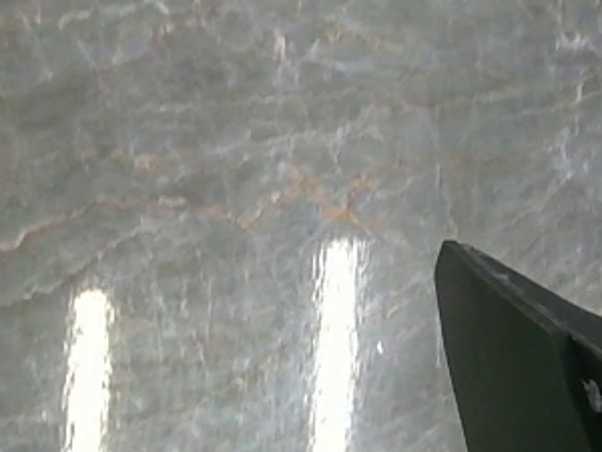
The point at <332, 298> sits 36.7 cm from the camera.
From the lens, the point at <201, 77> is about 33.0 cm away.
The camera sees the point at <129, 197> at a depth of 31.5 cm.
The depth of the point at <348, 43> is 36.9 cm.
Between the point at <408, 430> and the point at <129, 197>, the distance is 17.9 cm.
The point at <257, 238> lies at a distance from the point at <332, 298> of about 4.8 cm.
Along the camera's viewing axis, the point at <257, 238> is 34.6 cm out.
